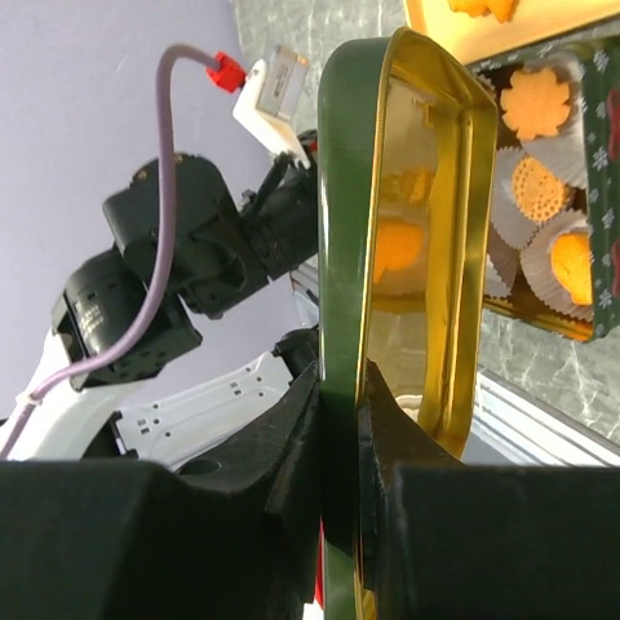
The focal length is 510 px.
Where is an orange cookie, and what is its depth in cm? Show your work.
Position in the image: (536, 102)
Opposite edges: (532, 73), (538, 134)
Size in pixels = sqrt((538 - 532)**2 + (134 - 73)**2) = 61 px
Physical size ~ 3.5 cm
Distance from the camera = focal length * physical size / size in pixels = 510 * 3.5 / 61 = 29.3 cm
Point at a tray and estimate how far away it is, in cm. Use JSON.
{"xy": [473, 39], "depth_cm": 36.3}
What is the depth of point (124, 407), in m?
0.532
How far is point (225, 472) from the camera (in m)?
0.071
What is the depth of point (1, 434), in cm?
41.7
